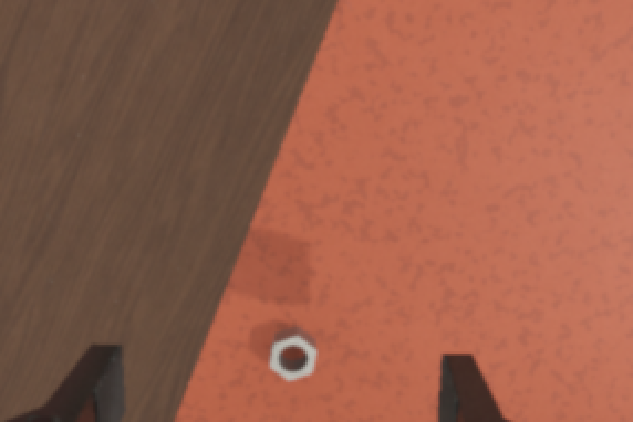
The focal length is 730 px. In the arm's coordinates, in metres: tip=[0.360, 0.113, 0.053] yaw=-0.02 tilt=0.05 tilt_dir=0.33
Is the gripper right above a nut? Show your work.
Nut: at (293, 365)
Where the gripper would land: (284, 310)
Error right in the image ≈ 0.002 m
Error up in the image ≈ -0.017 m
Image right, in the arm's axes = (cos(yaw), sin(yaw)) = (cos(-0.02), sin(-0.02)) = (1.000, -0.020)
Image up, in the arm's axes = (-sin(yaw), cos(yaw)) = (0.020, 1.000)
Move = error right · image right + error up · image up = 0.002 · (1.000, -0.020) + (-0.017) · (0.020, 1.000) = (0.002, -0.017) m
Goal = tip + move = (0.360, 0.113) + (0.002, -0.017) = (0.362, 0.096) m
Distance to move = √(0.002² + (-0.017)²) = 0.017 m
Lined up (within 0.02 m)? 0.017 < 0.02, so yes
